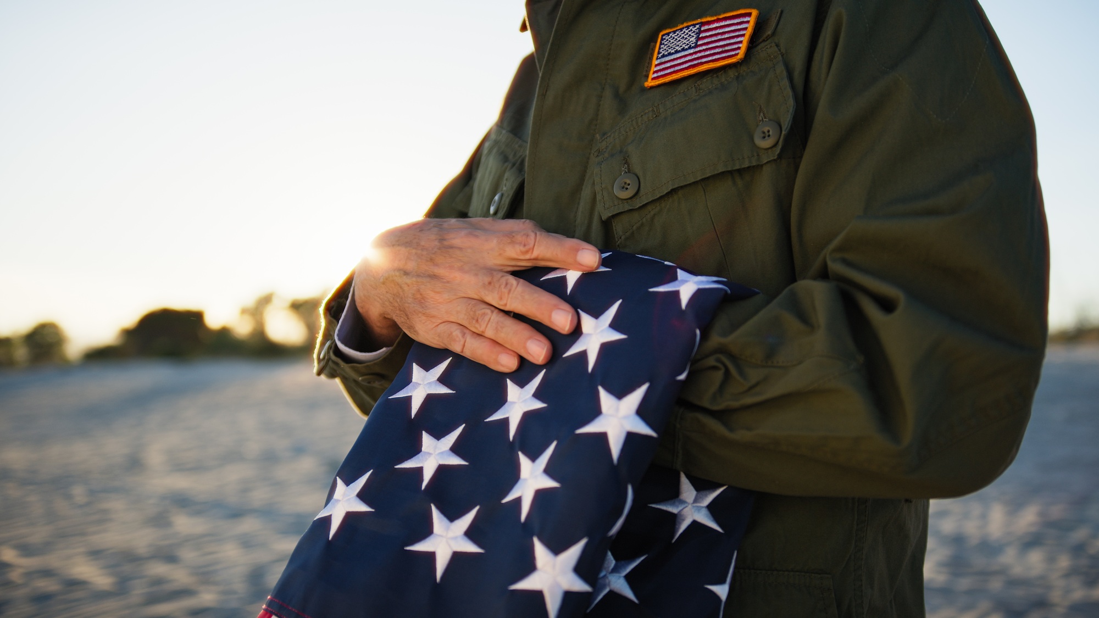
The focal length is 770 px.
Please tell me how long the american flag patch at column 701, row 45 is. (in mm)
96 mm
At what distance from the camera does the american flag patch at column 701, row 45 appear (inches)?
23.7 in
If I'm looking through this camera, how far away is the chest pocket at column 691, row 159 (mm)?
575 mm
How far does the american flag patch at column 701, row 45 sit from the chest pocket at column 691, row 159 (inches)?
3.9 in
